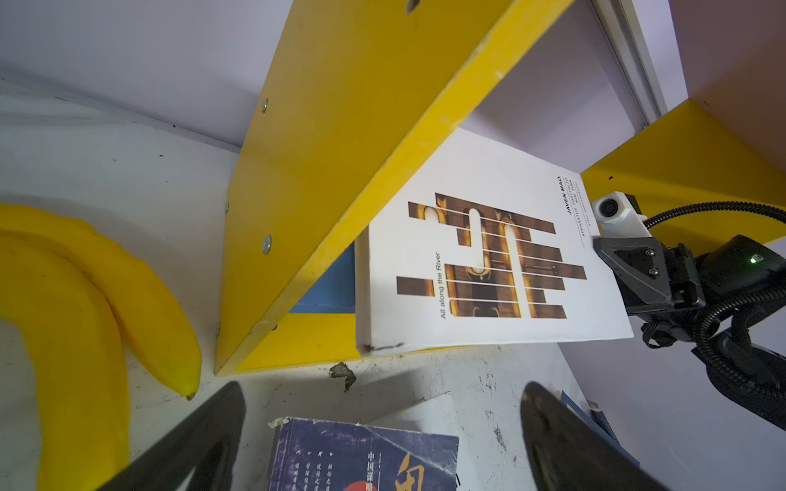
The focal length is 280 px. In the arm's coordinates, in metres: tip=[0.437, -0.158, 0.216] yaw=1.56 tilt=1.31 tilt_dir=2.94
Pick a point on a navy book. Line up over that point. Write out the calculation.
Navy book: pixel (328, 456)
Where the gripper would land: (237, 471)
Error right in the picture ≈ 0.048 m
Error up in the picture ≈ 0.008 m
Picture right, in the arm's axes = (cos(yaw), sin(yaw)) = (cos(1.56), sin(1.56)) = (0.011, 1.000)
Picture up, in the arm's axes = (-sin(yaw), cos(yaw)) = (-1.000, 0.011)
Move = error right × picture right + error up × picture up = 0.048 × (0.011, 1.000) + 0.008 × (-1.000, 0.011) = (-0.007, 0.048) m
New position = tip + move = (0.437, -0.158) + (-0.007, 0.048) = (0.430, -0.110) m
Distance to move = √((-0.007)² + 0.048²) = 0.049 m
Lined up before moving (within 0.02 m)? 0.049 ≥ 0.02, so no
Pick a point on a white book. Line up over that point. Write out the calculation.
White book: pixel (443, 290)
Where the gripper would land: (237, 471)
Error right in the picture ≈ 0.044 m
Error up in the picture ≈ 0.064 m
Picture right, in the arm's axes = (cos(yaw), sin(yaw)) = (cos(1.56), sin(1.56)) = (0.011, 1.000)
Picture up, in the arm's axes = (-sin(yaw), cos(yaw)) = (-1.000, 0.011)
Move = error right × picture right + error up × picture up = 0.044 × (0.011, 1.000) + 0.064 × (-1.000, 0.011) = (-0.064, 0.045) m
New position = tip + move = (0.437, -0.158) + (-0.064, 0.045) = (0.373, -0.113) m
Distance to move = √((-0.064)² + 0.045²) = 0.078 m
Lined up before moving (within 0.02 m)? 0.078 ≥ 0.02, so no
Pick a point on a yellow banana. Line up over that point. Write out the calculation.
Yellow banana: pixel (156, 329)
Where the gripper would land: (237, 471)
Error right in the picture ≈ -0.087 m
Error up in the picture ≈ 0.056 m
Picture right, in the arm's axes = (cos(yaw), sin(yaw)) = (cos(1.56), sin(1.56)) = (0.011, 1.000)
Picture up, in the arm's axes = (-sin(yaw), cos(yaw)) = (-1.000, 0.011)
Move = error right × picture right + error up × picture up = -0.087 × (0.011, 1.000) + 0.056 × (-1.000, 0.011) = (-0.057, -0.086) m
New position = tip + move = (0.437, -0.158) + (-0.057, -0.086) = (0.380, -0.244) m
Distance to move = √((-0.057)² + (-0.086)²) = 0.103 m
Lined up before moving (within 0.02 m)? 0.103 ≥ 0.02, so no
